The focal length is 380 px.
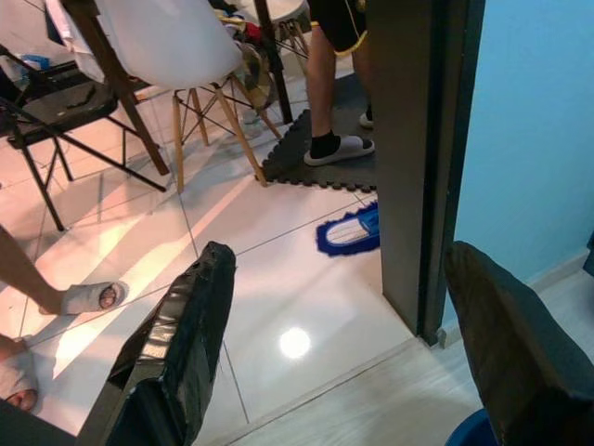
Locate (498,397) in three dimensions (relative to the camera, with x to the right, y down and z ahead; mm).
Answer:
(40, 35, 77)

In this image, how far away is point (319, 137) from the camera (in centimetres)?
130.6

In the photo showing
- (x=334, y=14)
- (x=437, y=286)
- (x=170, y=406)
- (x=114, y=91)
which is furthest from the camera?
(x=114, y=91)

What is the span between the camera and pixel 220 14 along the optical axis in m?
1.101

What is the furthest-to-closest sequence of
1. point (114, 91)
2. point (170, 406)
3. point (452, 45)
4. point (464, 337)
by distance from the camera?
1. point (114, 91)
2. point (452, 45)
3. point (464, 337)
4. point (170, 406)

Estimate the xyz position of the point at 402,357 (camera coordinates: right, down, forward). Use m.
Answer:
(0.225, 0.295, 0.833)

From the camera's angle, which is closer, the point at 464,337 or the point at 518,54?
the point at 464,337

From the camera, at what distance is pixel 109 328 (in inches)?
40.38

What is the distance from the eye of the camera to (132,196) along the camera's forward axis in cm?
145.4

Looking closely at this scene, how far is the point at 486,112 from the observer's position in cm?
46.3

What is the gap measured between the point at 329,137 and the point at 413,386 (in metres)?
0.827

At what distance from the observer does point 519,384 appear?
0.070 metres

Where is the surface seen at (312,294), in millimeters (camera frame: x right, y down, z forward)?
(32, 186, 992)

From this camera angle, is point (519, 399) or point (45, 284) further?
point (45, 284)

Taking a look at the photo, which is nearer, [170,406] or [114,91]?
[170,406]

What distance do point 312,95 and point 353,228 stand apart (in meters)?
0.443

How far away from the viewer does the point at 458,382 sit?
0.776m

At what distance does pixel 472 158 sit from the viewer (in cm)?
50.7

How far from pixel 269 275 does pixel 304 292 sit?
0.396ft

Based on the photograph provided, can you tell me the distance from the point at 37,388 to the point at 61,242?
1.834ft

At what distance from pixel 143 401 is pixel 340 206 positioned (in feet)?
3.820

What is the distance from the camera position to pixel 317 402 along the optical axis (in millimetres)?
796

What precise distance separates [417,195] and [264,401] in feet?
1.796
